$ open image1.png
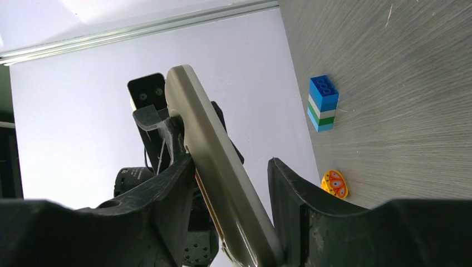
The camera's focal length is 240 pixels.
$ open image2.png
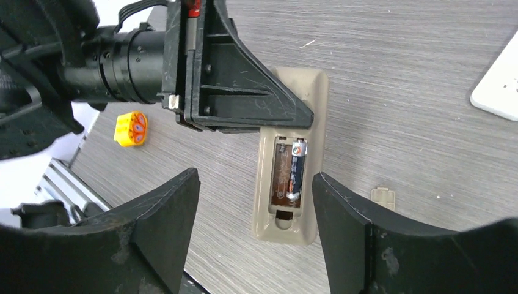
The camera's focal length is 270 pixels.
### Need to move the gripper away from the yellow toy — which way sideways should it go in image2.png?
right

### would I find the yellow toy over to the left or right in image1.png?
right

